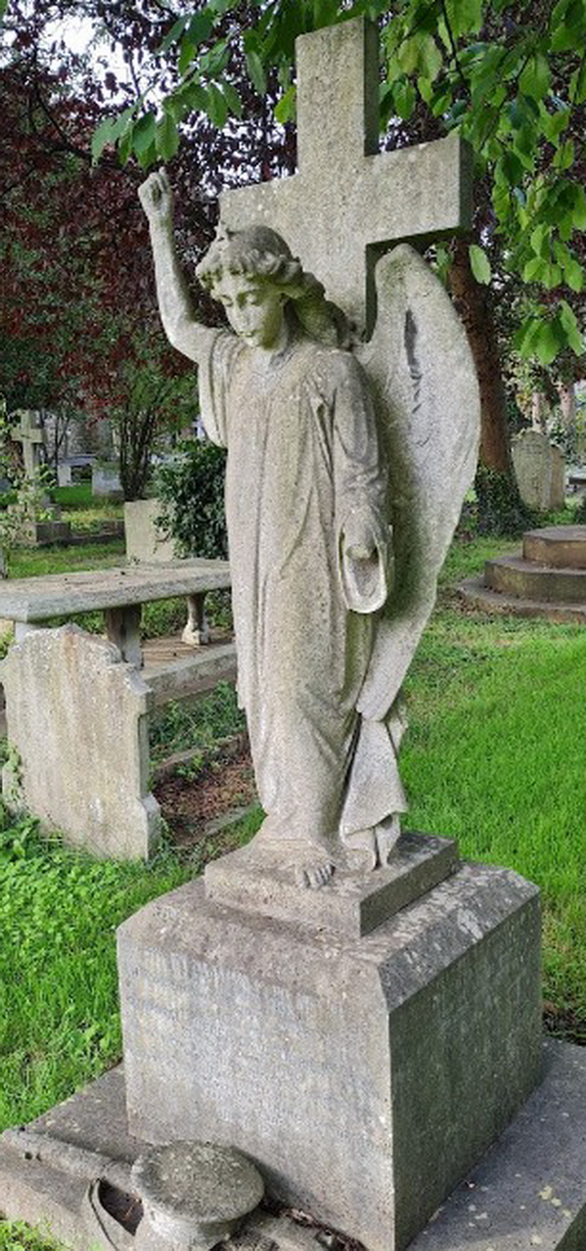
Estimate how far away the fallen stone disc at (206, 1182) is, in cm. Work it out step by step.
Edges: (133, 1169), (263, 1196)
Physical size ≈ 27.7 cm
Size in pixels = √((263 - 133)² + (1196 - 1169)²) = 133 px
Focal length ≈ 1100 px
Distance from the camera = focal length × physical size / size in pixels = 1100 × 27.7 / 133 = 229.1 cm
